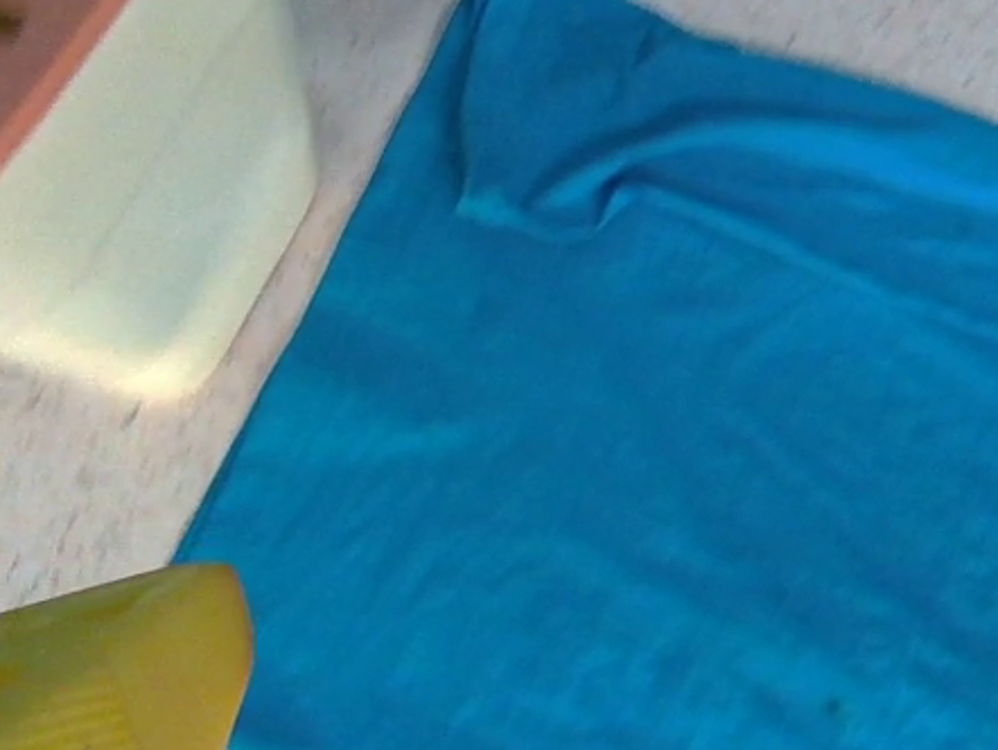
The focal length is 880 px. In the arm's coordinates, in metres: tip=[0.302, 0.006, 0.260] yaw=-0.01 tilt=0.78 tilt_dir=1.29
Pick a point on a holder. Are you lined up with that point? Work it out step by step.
Holder: pixel (80, 91)
Going straight down, the gripper lands at: (465, 557)
Gap right in the image: about -0.083 m
Gap up in the image: about 0.079 m
Image right, in the arm's axes = (cos(yaw), sin(yaw)) = (cos(-0.01), sin(-0.01)) = (1.000, -0.010)
Image up, in the arm's axes = (-sin(yaw), cos(yaw)) = (0.010, 1.000)
Move = gap right * image right + gap up * image up = -0.083 * (1.000, -0.010) + 0.079 * (0.010, 1.000) = (-0.082, 0.080) m
Target = tip + move = (0.302, 0.006) + (-0.082, 0.080) = (0.220, 0.086) m
Distance to move = sqrt((-0.082)^2 + 0.080^2) = 0.115 m
Lined up (within 0.02 m)? 0.115 >= 0.02, so no
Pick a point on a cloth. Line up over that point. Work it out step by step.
Cloth: pixel (800, 432)
Going straight down, the gripper lands at: (465, 557)
Gap right in the image: about 0.134 m
Gap up in the image: about 0.050 m
Image right, in the arm's axes = (cos(yaw), sin(yaw)) = (cos(-0.01), sin(-0.01)) = (1.000, -0.010)
Image up, in the arm's axes = (-sin(yaw), cos(yaw)) = (0.010, 1.000)
Move = gap right * image right + gap up * image up = 0.134 * (1.000, -0.010) + 0.050 * (0.010, 1.000) = (0.135, 0.049) m
Target = tip + move = (0.302, 0.006) + (0.135, 0.049) = (0.437, 0.055) m
Distance to move = sqrt(0.135^2 + 0.049^2) = 0.144 m
Lined up already (within 0.02 m)? 0.144 >= 0.02, so no
